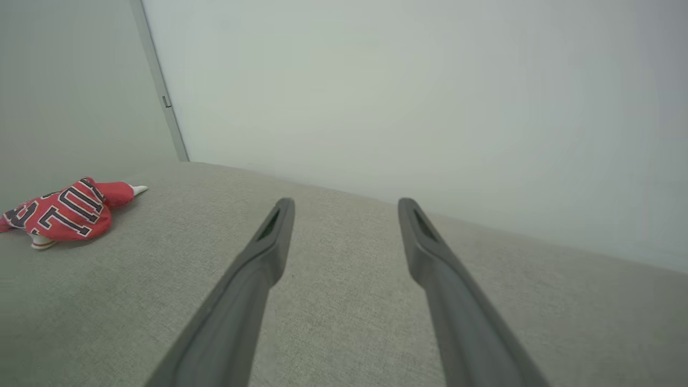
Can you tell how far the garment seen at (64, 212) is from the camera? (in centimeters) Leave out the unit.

33.1

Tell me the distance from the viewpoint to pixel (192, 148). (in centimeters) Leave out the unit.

87.5

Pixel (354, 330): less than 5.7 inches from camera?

Nope.

